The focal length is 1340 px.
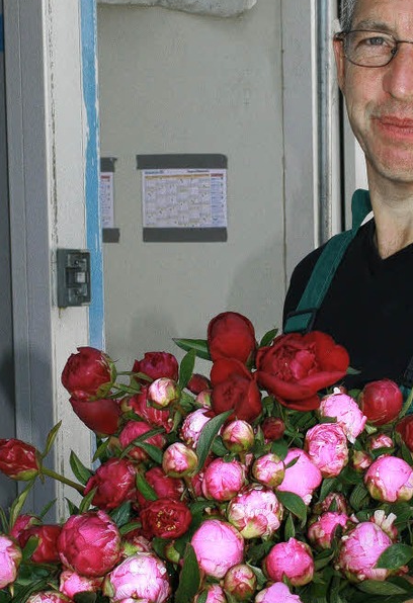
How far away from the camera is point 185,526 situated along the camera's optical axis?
1.30 meters

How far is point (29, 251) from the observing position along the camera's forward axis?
4.03 meters

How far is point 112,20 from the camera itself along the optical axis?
647 centimetres

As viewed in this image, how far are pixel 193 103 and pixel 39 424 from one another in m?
2.69

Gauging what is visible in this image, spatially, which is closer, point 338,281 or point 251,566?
point 251,566

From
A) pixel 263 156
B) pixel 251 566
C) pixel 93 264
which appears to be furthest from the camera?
pixel 263 156

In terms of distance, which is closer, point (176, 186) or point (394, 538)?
point (394, 538)

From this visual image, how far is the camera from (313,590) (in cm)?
135

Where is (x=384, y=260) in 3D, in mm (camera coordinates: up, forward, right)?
(59, 1918, 254)

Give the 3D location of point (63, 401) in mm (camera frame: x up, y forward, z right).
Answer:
(-299, 4021, -429)

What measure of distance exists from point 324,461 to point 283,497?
6 centimetres

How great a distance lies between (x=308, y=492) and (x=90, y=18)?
312cm

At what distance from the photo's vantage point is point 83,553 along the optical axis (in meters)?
1.28

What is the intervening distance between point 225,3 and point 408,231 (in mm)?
4503

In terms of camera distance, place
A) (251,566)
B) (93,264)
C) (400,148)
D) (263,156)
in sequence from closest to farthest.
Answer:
(251,566) < (400,148) < (93,264) < (263,156)

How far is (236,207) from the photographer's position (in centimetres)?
626

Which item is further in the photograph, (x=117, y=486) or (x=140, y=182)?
(x=140, y=182)

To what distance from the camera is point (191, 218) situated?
636cm

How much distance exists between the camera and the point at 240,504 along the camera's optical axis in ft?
4.23

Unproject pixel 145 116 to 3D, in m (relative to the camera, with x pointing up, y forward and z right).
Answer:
(0.88, 6.41, -0.29)

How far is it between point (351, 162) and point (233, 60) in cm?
74

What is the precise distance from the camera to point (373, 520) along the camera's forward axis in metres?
1.38

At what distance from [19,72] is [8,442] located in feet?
8.89
